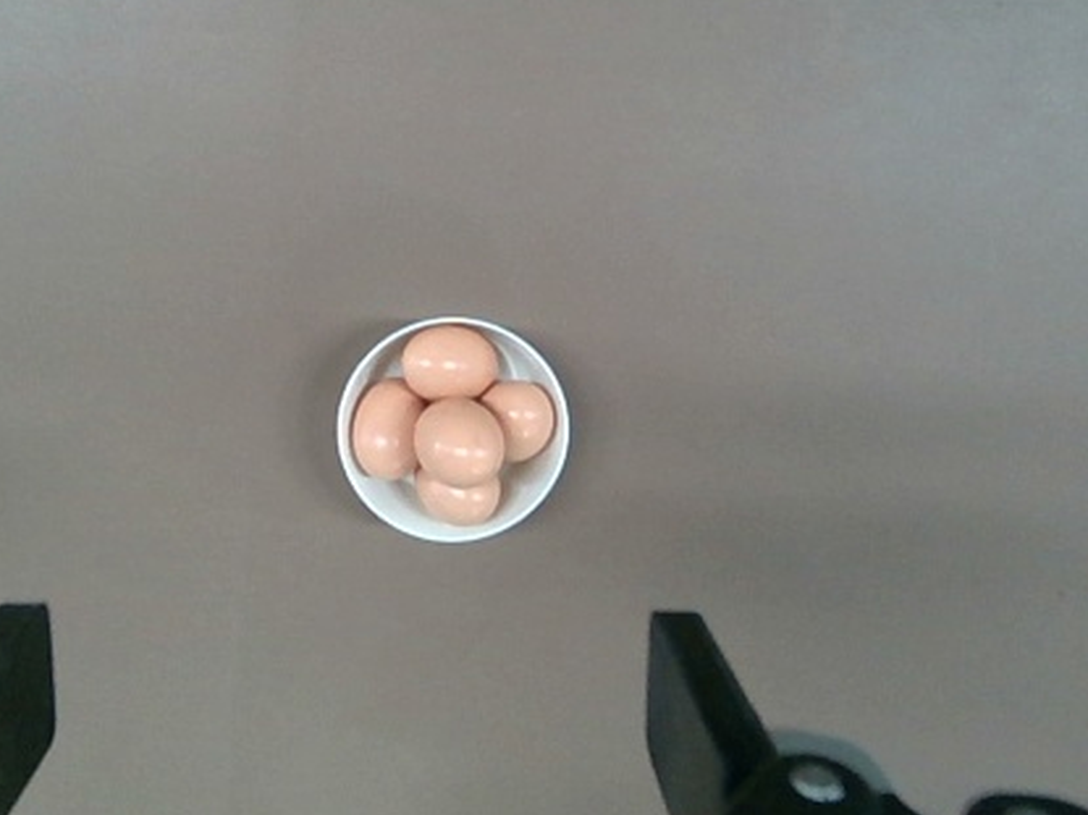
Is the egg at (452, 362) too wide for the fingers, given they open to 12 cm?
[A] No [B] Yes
A
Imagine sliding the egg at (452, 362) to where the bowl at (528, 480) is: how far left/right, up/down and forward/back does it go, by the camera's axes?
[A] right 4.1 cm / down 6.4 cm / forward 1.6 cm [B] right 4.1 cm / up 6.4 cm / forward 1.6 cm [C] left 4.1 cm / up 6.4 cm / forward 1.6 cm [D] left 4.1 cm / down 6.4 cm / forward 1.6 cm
A
